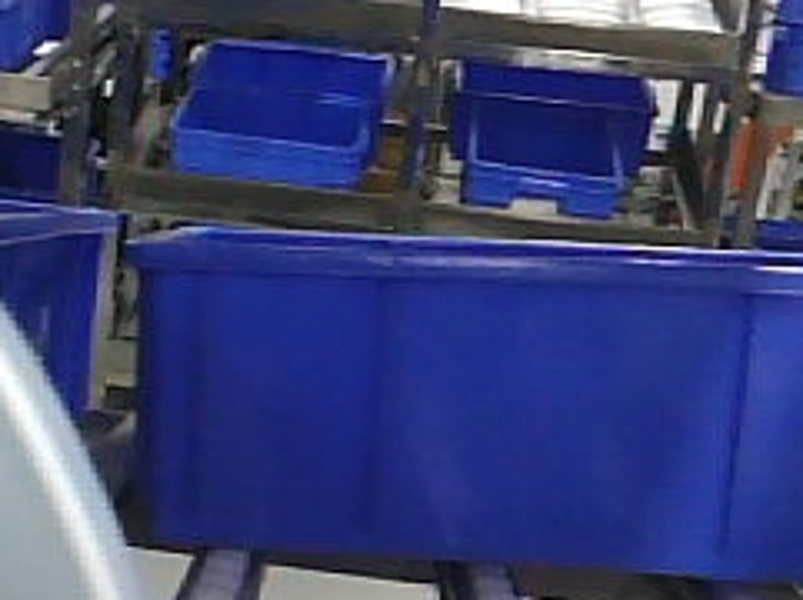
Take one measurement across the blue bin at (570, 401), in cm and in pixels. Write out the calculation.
Real size ≈ 17.3 cm
Endpoints: (560, 565), (580, 252)
Size in the image = √((580 − 560)² + (565 − 252)²) = 314 px
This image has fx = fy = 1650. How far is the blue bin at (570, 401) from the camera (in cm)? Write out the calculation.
Depth = focal length × real size / size in the image = 1650 × 17.3 / 314 = 90.9 cm
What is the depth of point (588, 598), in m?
0.94
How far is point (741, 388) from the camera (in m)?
0.88
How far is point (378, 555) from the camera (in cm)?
93.4
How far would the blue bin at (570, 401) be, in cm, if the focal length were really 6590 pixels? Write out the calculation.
Depth = focal length × real size / size in the image = 6590 × 17.3 / 314 = 363.1 cm
